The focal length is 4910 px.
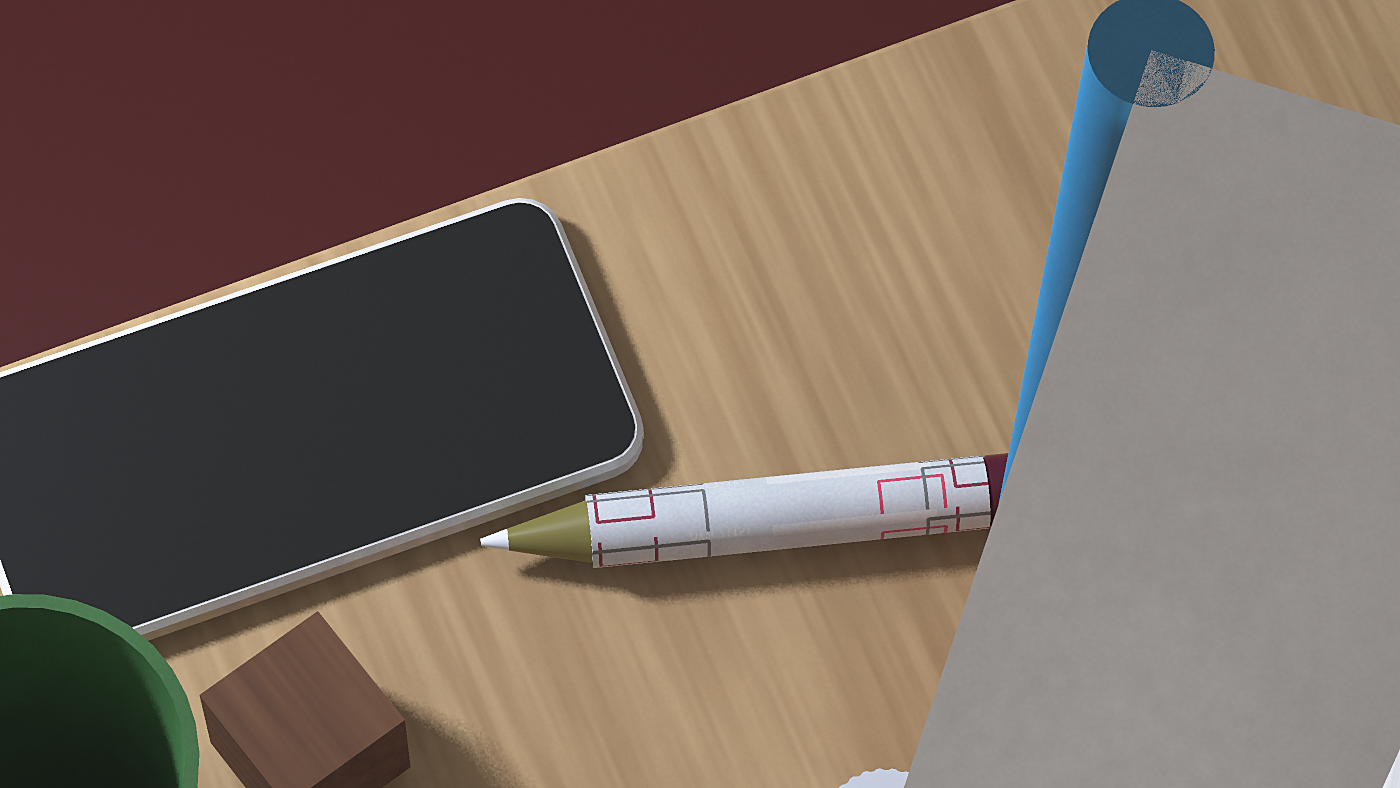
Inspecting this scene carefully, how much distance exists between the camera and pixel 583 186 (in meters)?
1.196

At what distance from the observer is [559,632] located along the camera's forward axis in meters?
1.150

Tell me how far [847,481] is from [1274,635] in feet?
1.647

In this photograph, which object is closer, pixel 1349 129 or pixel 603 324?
pixel 1349 129

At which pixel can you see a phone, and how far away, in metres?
[311,423], 1.161 metres

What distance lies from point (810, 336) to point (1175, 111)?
50.5 cm

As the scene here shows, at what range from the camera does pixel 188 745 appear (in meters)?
1.017

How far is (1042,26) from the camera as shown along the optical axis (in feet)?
3.985

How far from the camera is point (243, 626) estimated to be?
115.0cm

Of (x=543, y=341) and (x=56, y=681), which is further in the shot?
(x=543, y=341)

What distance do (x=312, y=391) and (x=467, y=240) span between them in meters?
0.054

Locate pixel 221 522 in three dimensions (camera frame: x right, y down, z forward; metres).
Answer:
(-0.112, 0.030, 1.151)

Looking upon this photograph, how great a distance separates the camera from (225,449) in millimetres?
1158

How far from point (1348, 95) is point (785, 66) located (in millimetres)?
946

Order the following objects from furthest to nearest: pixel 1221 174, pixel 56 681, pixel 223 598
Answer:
pixel 223 598 → pixel 56 681 → pixel 1221 174

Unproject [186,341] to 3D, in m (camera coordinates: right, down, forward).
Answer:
(-0.122, -0.012, 1.169)

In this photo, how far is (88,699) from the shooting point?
1.065 metres

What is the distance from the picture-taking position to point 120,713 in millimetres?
1063
